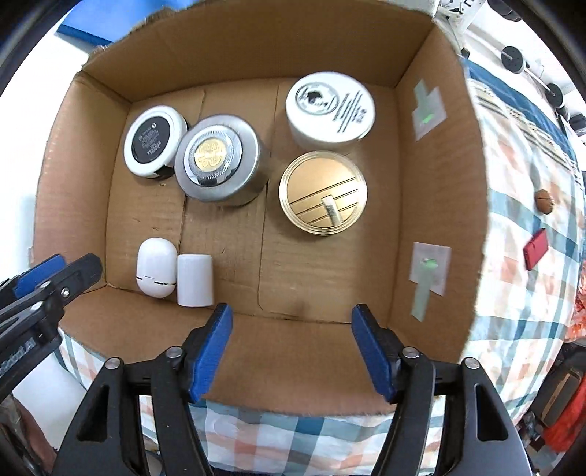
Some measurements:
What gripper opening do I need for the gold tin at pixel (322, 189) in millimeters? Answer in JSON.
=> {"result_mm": 64}
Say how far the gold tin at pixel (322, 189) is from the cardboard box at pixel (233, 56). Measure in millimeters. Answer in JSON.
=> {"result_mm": 157}
